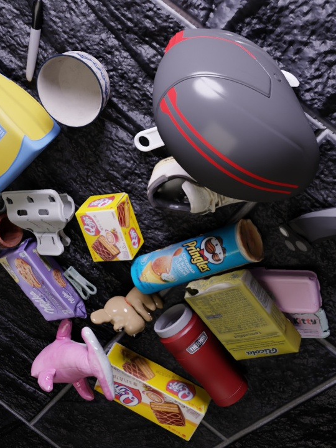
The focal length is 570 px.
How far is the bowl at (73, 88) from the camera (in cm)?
89.1
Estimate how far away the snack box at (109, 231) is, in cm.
101.4
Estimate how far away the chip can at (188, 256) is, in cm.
96.1
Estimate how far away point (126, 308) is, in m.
1.034
